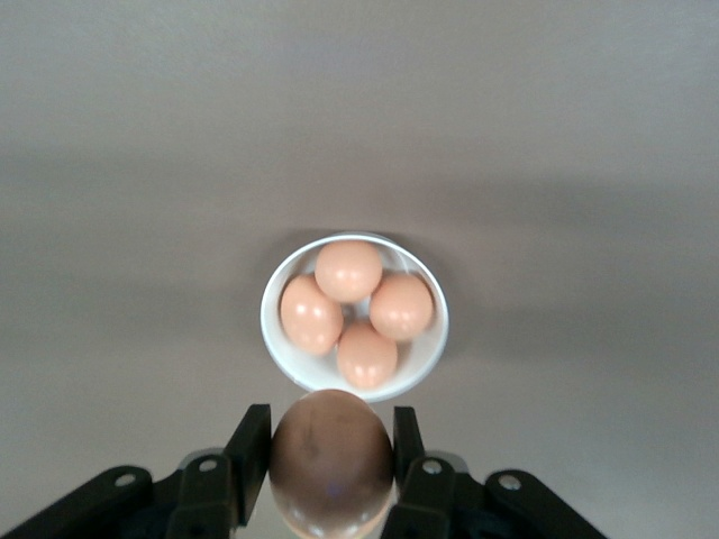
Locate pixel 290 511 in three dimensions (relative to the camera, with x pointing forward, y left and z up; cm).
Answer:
(13.0, 2.2, -7.3)

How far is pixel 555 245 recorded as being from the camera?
29.8cm

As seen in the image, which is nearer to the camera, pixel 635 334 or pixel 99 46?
pixel 99 46

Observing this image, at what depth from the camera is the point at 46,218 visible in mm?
307

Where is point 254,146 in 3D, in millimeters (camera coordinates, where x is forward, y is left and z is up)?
(281, 70, 81)

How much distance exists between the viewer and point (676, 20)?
0.244 meters

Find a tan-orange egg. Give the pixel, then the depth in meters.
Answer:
(333, 456), 0.134 meters

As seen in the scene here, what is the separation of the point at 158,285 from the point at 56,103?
135 millimetres

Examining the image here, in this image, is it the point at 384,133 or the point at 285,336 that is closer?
the point at 384,133

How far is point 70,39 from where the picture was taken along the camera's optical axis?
26.1 centimetres

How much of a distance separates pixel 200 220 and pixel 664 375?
1.206ft

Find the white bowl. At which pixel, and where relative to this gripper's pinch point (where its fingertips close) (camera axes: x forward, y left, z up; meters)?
(266,313), offset (0.119, 0.051, 0.032)

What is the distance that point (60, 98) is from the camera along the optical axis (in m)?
0.275

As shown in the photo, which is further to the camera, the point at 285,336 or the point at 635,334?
the point at 635,334

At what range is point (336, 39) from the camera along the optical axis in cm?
25.5

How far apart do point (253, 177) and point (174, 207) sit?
61 millimetres

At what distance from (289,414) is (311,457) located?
0.072 feet

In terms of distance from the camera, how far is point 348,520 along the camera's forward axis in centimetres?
12.8

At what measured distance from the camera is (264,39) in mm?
257
